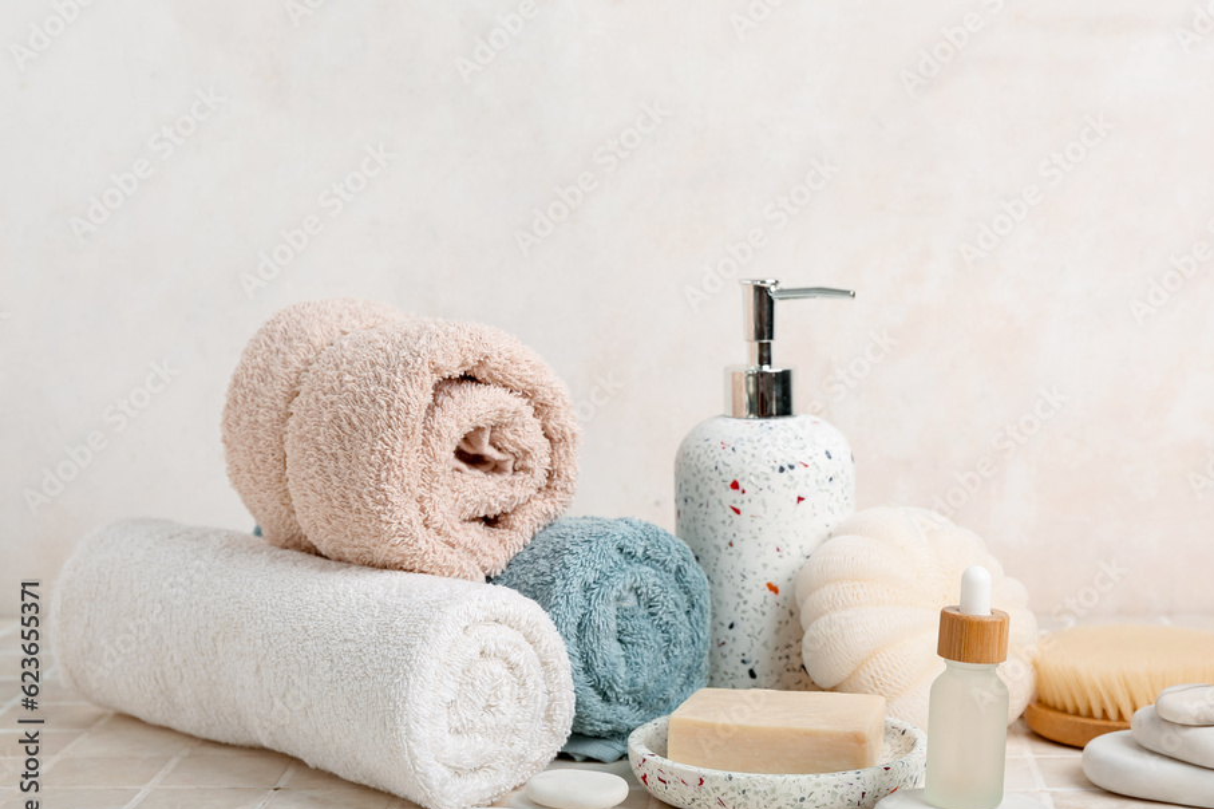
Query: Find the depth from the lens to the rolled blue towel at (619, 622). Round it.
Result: 83 centimetres
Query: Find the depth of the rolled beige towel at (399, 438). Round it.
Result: 79 centimetres
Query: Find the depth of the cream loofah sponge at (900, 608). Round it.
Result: 85 centimetres
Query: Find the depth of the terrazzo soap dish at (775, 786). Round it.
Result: 74 centimetres
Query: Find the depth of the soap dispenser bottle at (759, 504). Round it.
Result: 89 centimetres
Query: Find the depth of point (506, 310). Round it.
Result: 110 centimetres
